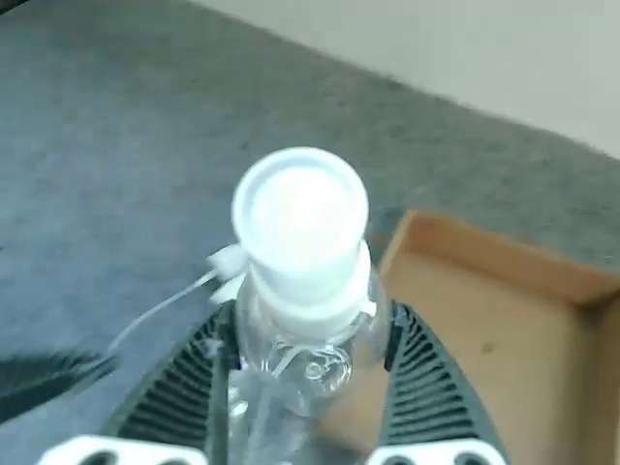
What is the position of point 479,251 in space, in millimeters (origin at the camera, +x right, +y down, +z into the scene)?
(114, 13, 317)

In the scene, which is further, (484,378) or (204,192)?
(204,192)

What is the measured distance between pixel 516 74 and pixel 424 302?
0.231m

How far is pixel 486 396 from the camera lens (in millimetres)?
272

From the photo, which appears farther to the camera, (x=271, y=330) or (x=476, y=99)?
(x=476, y=99)

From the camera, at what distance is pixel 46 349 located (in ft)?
0.974

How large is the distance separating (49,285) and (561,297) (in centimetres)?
36.9

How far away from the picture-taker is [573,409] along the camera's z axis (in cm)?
26.7

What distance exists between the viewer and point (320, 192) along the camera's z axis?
2.72 inches

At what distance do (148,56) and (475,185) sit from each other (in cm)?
37.0

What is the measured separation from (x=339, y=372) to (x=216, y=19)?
1.669ft

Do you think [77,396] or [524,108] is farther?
[524,108]

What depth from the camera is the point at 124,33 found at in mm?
506

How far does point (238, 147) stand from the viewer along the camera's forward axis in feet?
1.308

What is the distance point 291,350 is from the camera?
0.106 metres

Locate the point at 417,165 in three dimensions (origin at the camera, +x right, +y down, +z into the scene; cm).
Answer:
(8.3, -5.9, 38.1)

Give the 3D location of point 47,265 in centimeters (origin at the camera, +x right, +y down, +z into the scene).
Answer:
(-20.8, 2.5, 33.4)

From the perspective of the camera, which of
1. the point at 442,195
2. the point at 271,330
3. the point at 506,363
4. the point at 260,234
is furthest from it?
the point at 442,195

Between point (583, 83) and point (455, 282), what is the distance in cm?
20.6

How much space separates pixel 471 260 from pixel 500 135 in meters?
0.142

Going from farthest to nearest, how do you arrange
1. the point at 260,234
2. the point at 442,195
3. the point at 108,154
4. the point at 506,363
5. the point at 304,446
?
the point at 108,154
the point at 442,195
the point at 506,363
the point at 304,446
the point at 260,234

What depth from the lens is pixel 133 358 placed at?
0.292m

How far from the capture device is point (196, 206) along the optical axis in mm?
362
